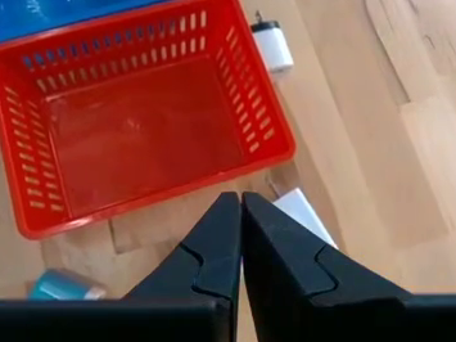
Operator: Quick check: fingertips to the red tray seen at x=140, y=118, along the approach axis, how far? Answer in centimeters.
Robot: about 18.7 centimeters
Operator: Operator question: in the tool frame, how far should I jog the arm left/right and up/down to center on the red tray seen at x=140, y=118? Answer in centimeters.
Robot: left 5.9 centimeters and down 3.0 centimeters
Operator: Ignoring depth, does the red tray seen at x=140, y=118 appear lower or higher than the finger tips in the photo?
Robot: higher
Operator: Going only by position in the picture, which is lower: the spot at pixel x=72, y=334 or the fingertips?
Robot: the spot at pixel x=72, y=334
